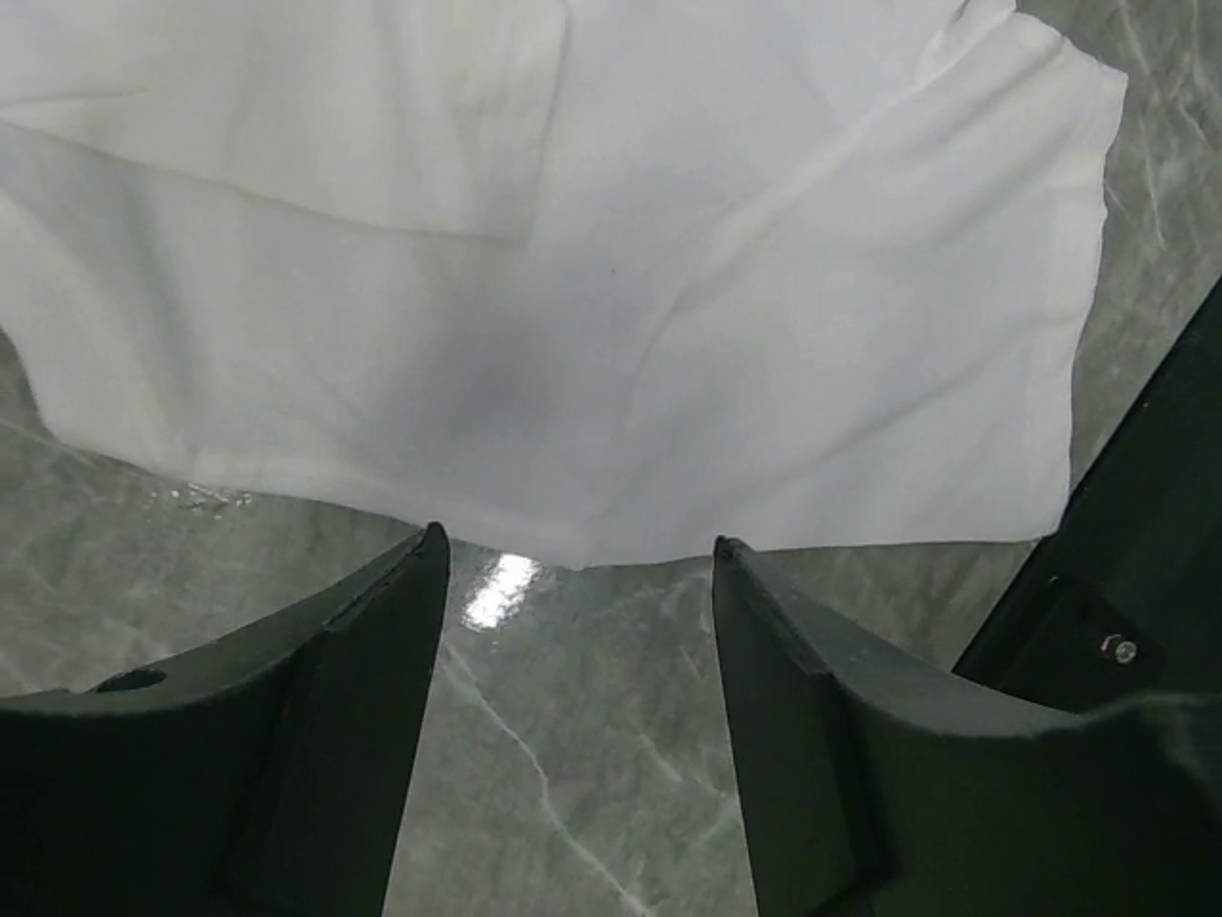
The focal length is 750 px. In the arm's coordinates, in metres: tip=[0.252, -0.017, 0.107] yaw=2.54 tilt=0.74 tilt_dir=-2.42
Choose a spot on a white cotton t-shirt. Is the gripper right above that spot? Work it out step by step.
White cotton t-shirt: pixel (760, 291)
Where the gripper would land: (526, 463)
Error right in the picture ≈ 0.080 m
Error up in the picture ≈ 0.058 m
Picture right, in the arm's axes = (cos(yaw), sin(yaw)) = (cos(2.54), sin(2.54)) = (-0.824, 0.566)
Picture up, in the arm's axes = (-sin(yaw), cos(yaw)) = (-0.566, -0.824)
Move = error right × picture right + error up × picture up = 0.080 × (-0.824, 0.566) + 0.058 × (-0.566, -0.824) = (-0.099, -0.003) m
Goal = tip + move = (0.252, -0.017) + (-0.099, -0.003) = (0.153, -0.020) m
Length of the move = √((-0.099)² + (-0.003)²) = 0.099 m
Lined up (within 0.02 m)? 0.099 ≥ 0.02, so no
